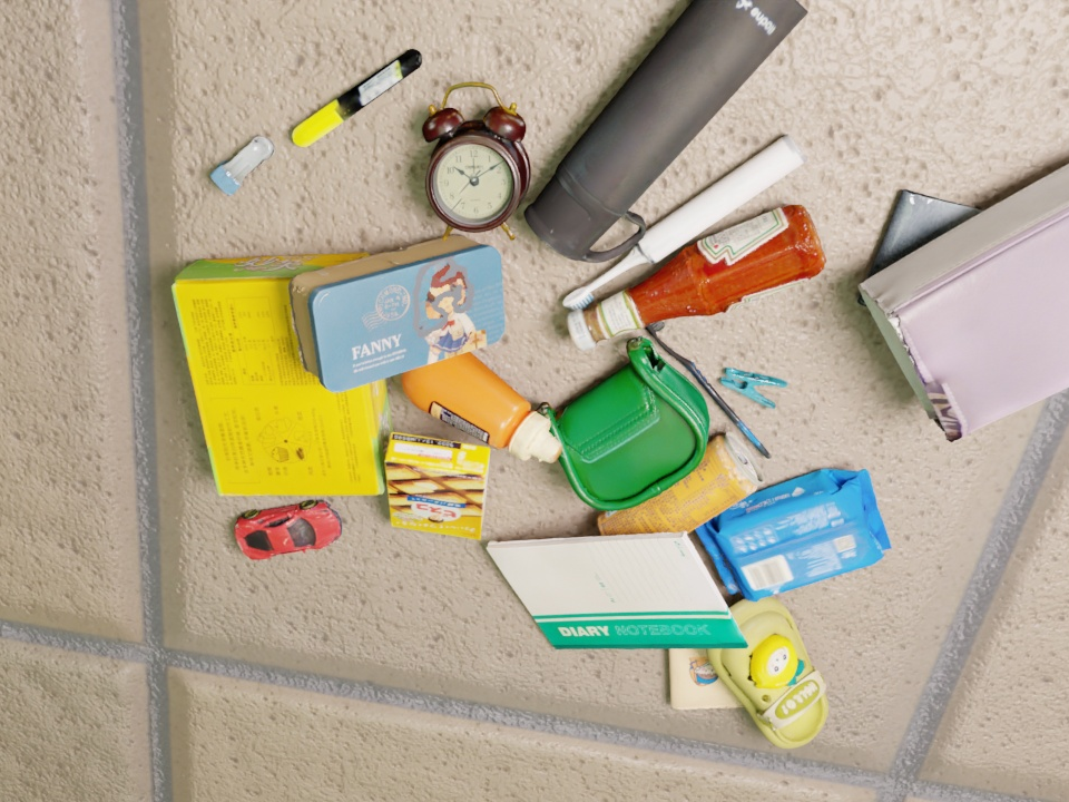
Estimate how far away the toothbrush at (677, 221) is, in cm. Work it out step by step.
Opposite edges: (565, 307), (798, 146)
Physical size across the line of sight ≈ 22.6 cm
Apparent size = √((798 − 565)² + (307 − 146)²) = 283 px
Focal length ≈ 1020 px
Depth = focal length × physical size / apparent size = 1020 × 22.6 / 283 = 81.5 cm
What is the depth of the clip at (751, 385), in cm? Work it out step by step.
Opposite edges: (723, 368), (786, 387)
Physical size across the line of sight ≈ 5.6 cm
Apparent size = √((786 − 723)² + (387 − 368)²) = 66 px
Depth = focal length × physical size / apparent size = 1020 × 5.6 / 66 = 86.5 cm
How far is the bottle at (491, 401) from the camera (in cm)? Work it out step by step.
Opposite edges: (402, 374), (561, 455)
Physical size across the line of sight ≈ 15.1 cm
Apparent size = √((561 − 402)² + (455 − 374)²) = 178 px
Depth = focal length × physical size / apparent size = 1020 × 15.1 / 178 = 86.5 cm
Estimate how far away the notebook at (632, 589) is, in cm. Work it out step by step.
Opposite edges: (485, 547), (745, 647)
Physical size across the line of sight ≈ 25.6 cm
Apparent size = √((745 − 485)² + (647 − 547)²) = 279 px
Depth = focal length × physical size / apparent size = 1020 × 25.6 / 279 = 93.6 cm
